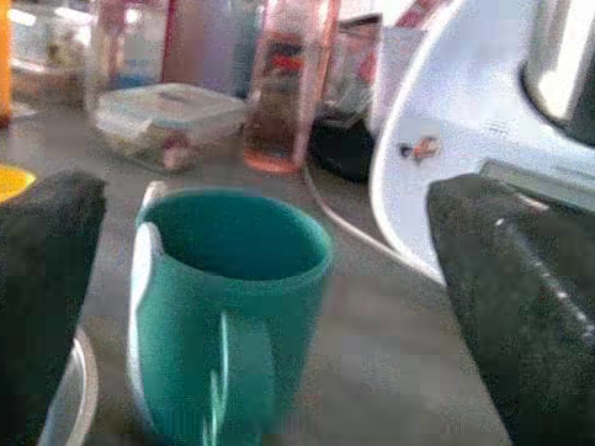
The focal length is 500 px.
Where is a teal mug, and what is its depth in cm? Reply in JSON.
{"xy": [240, 297], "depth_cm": 16.1}
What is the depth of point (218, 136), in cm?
51.7
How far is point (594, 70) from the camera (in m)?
0.313
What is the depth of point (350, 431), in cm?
21.9
